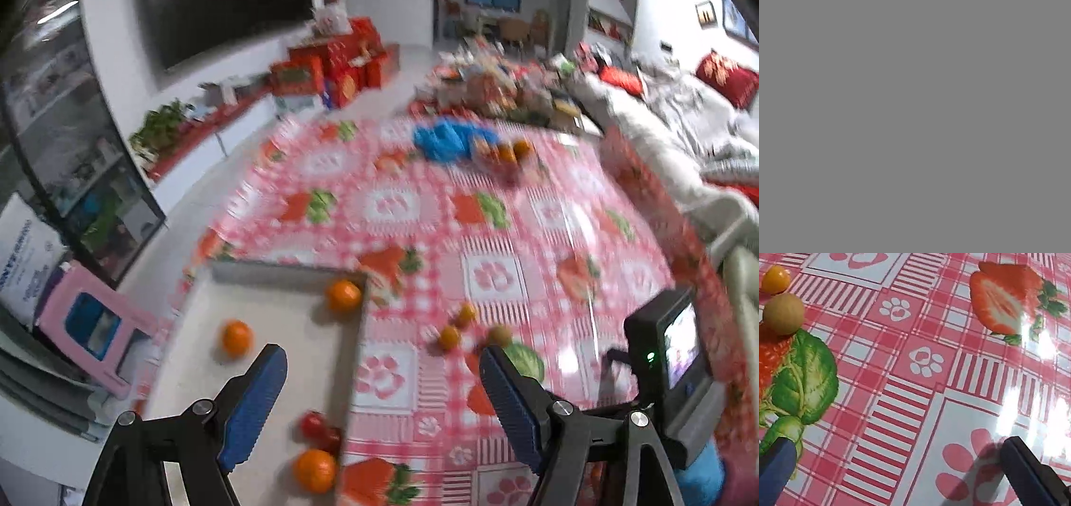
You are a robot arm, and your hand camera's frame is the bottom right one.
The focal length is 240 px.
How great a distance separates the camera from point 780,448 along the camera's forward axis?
0.092m

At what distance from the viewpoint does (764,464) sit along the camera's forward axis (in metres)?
0.079

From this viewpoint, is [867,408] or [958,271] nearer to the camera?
[867,408]

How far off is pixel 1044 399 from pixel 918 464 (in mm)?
83

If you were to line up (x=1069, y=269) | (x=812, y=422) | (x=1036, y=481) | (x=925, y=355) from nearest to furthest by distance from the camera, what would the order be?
(x=1036, y=481), (x=812, y=422), (x=925, y=355), (x=1069, y=269)

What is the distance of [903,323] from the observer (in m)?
0.144

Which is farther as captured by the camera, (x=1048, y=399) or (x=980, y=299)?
(x=980, y=299)

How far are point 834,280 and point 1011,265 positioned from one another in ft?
0.470

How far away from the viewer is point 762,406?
11.6 centimetres

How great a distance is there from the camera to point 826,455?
0.111 m

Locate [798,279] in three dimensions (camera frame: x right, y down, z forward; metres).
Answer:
(-0.087, -0.075, 0.156)

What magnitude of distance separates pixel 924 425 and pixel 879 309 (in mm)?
77

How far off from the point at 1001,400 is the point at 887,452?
2.64 inches

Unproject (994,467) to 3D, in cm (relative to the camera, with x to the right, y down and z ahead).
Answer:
(4.1, 4.5, 11.4)

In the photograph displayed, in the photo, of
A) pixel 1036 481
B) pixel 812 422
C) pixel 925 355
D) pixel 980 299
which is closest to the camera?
pixel 1036 481

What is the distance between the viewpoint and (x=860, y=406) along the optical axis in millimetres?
122

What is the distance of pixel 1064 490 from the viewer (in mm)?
69

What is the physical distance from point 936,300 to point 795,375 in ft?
0.327

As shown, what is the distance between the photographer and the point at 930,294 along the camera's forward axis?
0.155 meters

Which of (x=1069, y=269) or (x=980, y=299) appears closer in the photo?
(x=980, y=299)

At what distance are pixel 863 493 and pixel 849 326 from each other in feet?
0.313

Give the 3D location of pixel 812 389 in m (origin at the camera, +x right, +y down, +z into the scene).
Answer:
(-0.055, 0.006, 0.123)

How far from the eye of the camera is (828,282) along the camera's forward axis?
0.508 ft
